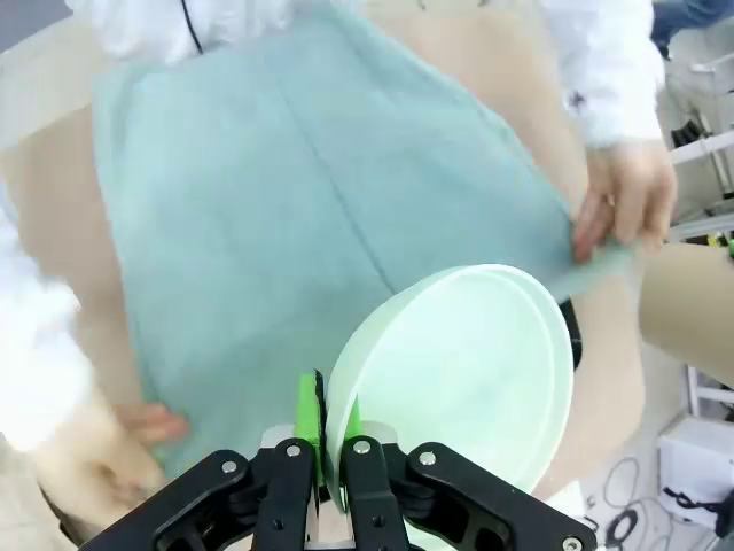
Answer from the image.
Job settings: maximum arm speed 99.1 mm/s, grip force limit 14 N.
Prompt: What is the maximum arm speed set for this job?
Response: 99.1 mm/s

Prompt: How far does the camera sit from pixel <671, 480>?
Response: 1.439 meters.

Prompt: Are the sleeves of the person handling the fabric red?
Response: No, the sleeves are white.

Prompt: Estimate how far pixel <671, 480> lies from the teal mat at <287, 195> in the physical scene.
Response: They're about 2.141 meters apart.

Prompt: What's the depth of the teal mat at <287, 195> in this frame?
Response: The depth is 0.367 meters.

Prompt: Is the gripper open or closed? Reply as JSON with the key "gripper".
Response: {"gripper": "closed"}

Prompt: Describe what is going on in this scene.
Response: A gripper with black linkages holds a pale green item in the foreground. Behind it, a person in white sleeves is handling a blue-green cloth spread over a tan surface. Cables and white frames can be seen off to the right.

